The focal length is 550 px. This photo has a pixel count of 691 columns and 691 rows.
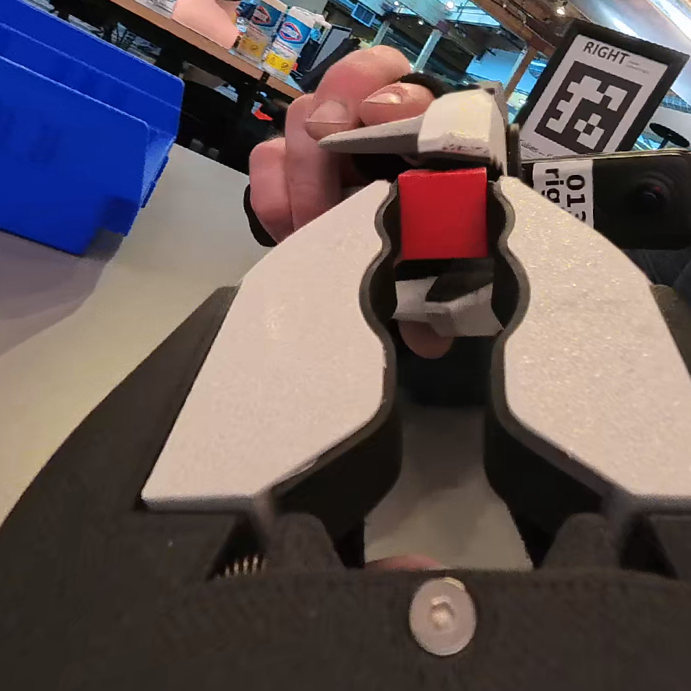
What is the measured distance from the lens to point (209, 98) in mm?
2289

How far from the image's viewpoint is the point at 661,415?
0.07 m

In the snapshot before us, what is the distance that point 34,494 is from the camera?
0.244 feet

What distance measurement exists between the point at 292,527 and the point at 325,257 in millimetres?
49

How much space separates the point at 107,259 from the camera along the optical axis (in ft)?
1.33

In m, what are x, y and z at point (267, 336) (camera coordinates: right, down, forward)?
(-0.011, -0.002, 0.088)

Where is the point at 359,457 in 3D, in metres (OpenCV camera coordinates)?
(0.003, 0.013, 0.073)

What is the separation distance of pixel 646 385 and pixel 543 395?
0.01 meters

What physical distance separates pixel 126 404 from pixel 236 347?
0.01 metres

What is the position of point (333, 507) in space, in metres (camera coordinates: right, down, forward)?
(0.000, 0.019, 0.076)

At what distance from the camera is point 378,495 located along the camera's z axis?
0.08m

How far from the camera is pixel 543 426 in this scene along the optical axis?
70 millimetres

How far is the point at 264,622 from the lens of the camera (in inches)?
2.22

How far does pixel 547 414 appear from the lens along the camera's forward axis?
0.07 metres

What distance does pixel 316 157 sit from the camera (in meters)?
0.20
